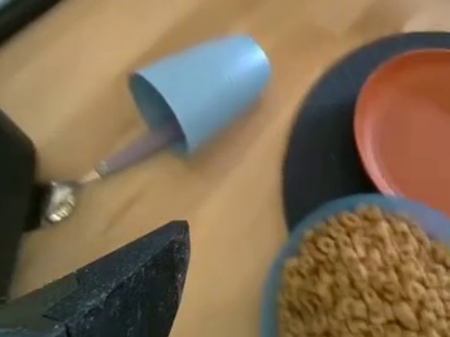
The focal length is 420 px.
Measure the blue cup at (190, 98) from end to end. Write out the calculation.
True size ≈ 12.0 cm
Edge pixels: (146, 121), (267, 60)
Size in pixels = sqrt((267 - 146)^2 + (121 - 60)^2) = 136 px
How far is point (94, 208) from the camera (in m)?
0.340
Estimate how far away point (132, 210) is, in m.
0.344
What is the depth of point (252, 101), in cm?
37.0
